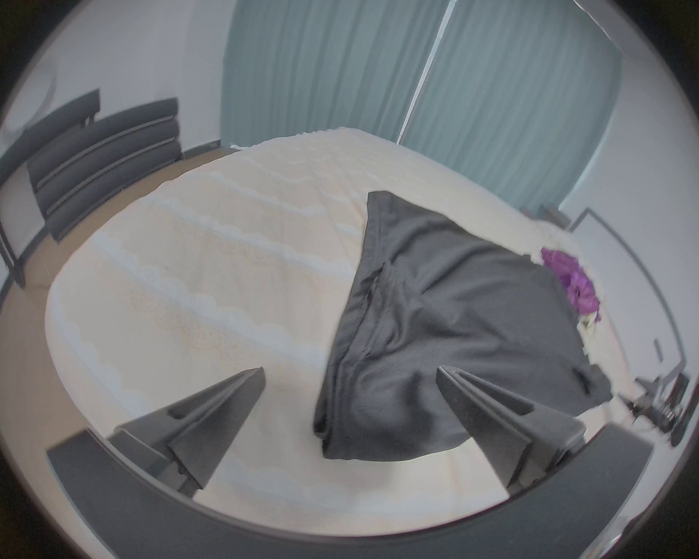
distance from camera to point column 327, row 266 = 0.17 meters
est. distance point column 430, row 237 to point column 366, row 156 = 0.39 meters
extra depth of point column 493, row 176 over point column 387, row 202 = 0.97 meters
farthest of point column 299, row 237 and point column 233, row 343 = point column 299, row 237
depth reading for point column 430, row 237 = 0.26 meters
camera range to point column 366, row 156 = 0.50 meters
